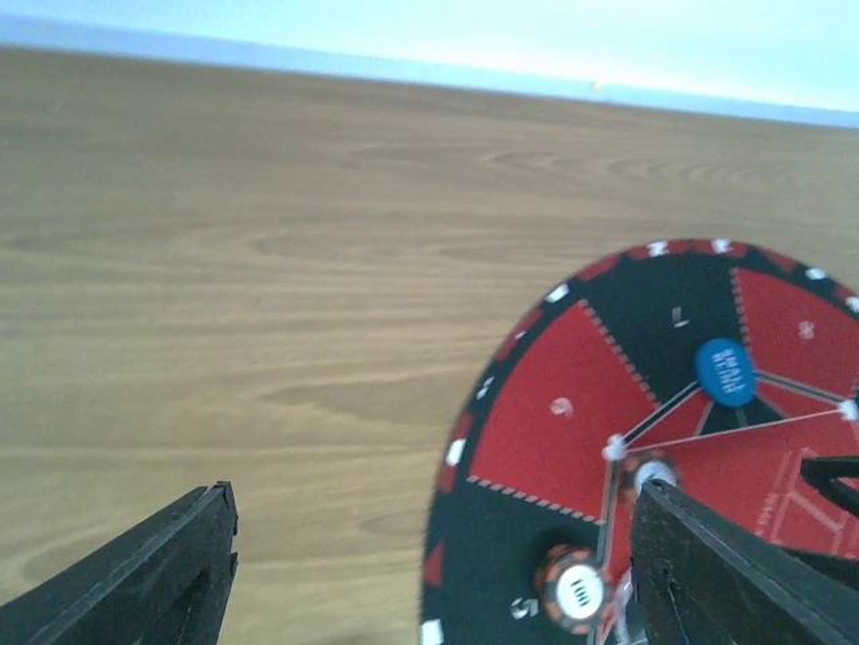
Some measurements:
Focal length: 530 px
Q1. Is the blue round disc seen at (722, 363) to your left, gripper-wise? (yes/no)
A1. No

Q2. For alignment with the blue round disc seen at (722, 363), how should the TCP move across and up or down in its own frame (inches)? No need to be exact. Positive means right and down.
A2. [8, 4]

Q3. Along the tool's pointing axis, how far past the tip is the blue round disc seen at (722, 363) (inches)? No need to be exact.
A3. 10

